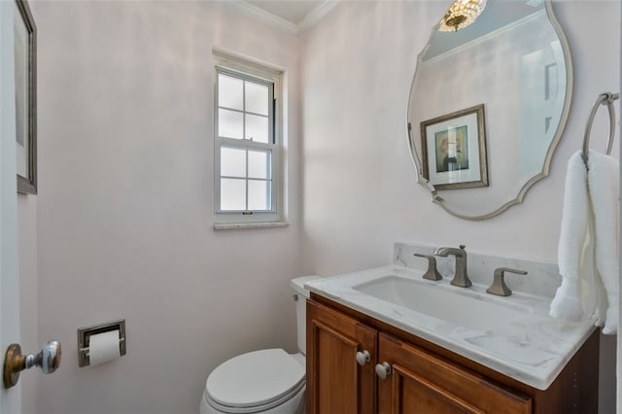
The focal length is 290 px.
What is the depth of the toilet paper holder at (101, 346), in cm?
135.8
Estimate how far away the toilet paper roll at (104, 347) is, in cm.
133.8
